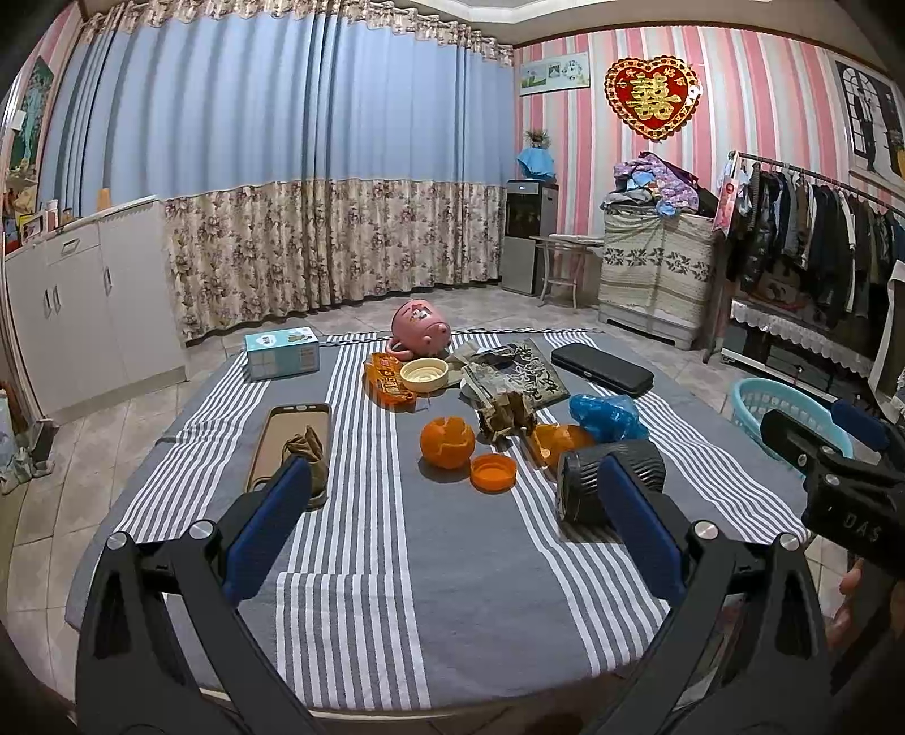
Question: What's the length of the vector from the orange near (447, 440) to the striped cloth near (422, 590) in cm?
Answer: 13.4 cm.

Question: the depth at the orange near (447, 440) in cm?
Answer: 29.6 cm.

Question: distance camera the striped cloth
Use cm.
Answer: 18.9 cm.

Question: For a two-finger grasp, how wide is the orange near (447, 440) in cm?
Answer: 4.8 cm.

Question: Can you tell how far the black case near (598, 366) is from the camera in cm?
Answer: 47.9 cm.

